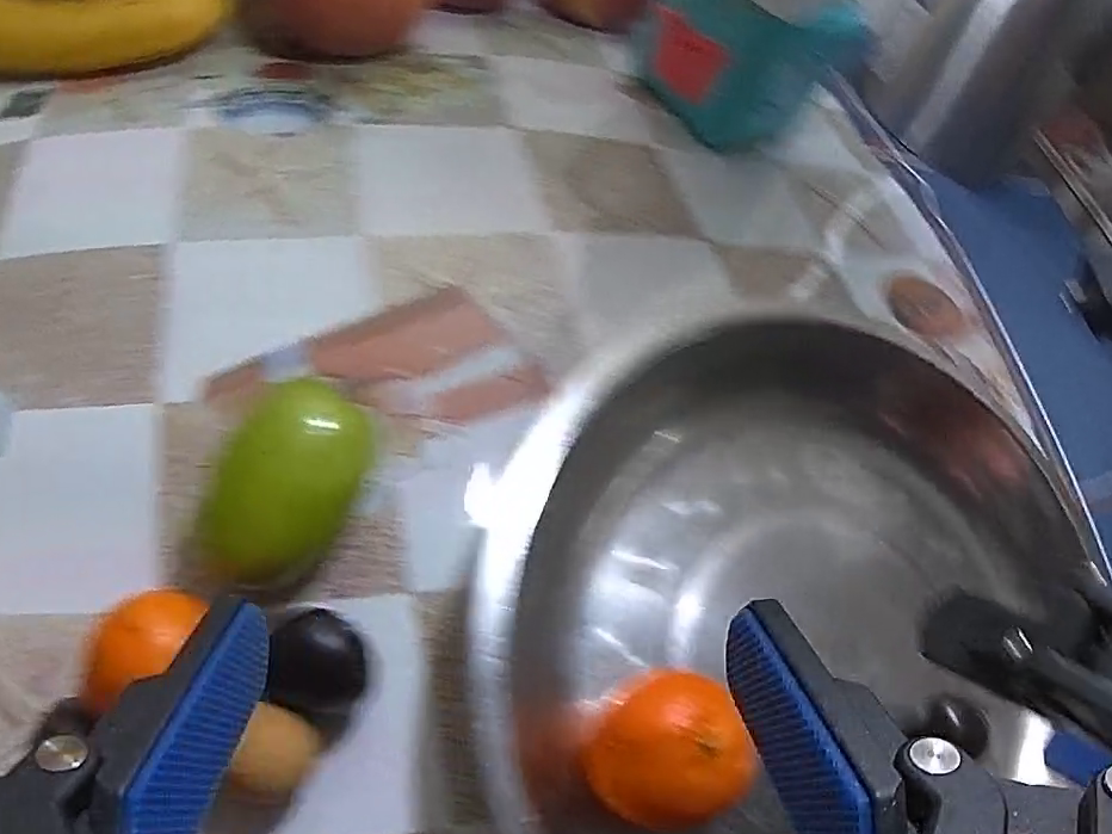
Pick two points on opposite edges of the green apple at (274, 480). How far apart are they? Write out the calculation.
Physical size ≈ 3.3 cm
Opposite edges: (220, 456), (348, 513)
Size in pixels = sqrt((348 - 220)^2 + (513 - 456)^2) = 140 px
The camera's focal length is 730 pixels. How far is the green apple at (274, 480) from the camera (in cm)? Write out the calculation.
Depth = focal length * physical size / size in pixels = 730 * 3.3 / 140 = 17.2 cm
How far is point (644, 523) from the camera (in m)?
0.21
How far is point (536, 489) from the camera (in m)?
0.17
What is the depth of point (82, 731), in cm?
13.0
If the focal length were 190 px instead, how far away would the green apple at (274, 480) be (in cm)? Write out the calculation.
Depth = focal length * physical size / size in pixels = 190 * 3.3 / 140 = 4.5 cm
